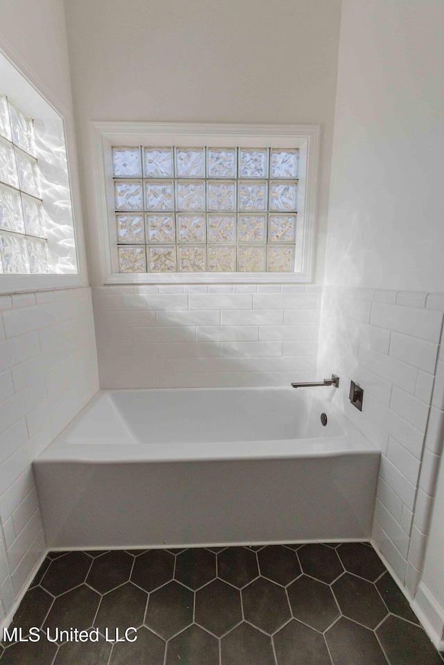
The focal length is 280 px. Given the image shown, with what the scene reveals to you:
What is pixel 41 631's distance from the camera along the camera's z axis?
0.93m

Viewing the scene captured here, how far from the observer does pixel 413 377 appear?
966 millimetres

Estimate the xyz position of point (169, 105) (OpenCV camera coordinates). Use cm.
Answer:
(-29, -125, 156)

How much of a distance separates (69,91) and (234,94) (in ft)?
2.89

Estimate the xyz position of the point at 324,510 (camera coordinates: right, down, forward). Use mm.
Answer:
(430, 748, 1197)

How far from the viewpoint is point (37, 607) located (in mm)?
991

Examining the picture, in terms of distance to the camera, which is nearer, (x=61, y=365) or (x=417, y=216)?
(x=417, y=216)

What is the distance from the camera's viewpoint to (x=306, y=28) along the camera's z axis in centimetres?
152

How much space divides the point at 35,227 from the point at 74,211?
22 cm

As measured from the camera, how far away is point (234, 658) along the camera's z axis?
0.86 meters

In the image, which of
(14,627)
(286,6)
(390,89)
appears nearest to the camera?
(14,627)

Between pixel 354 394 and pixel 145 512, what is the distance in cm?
104

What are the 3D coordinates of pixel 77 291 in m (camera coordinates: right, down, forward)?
(-0.78, -0.22, 1.54)

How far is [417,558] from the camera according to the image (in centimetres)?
98

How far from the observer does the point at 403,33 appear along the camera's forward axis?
1.03 m

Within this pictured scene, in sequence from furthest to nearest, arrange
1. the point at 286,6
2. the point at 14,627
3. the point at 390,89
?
1. the point at 286,6
2. the point at 390,89
3. the point at 14,627

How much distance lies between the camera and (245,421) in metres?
1.82

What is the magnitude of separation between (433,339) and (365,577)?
0.95 meters

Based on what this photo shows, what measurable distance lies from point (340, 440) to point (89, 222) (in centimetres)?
177

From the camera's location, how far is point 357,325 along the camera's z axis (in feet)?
4.44

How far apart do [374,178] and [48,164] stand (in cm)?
159

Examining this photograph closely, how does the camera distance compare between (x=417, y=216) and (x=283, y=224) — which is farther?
(x=283, y=224)

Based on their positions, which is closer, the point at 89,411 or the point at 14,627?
the point at 14,627
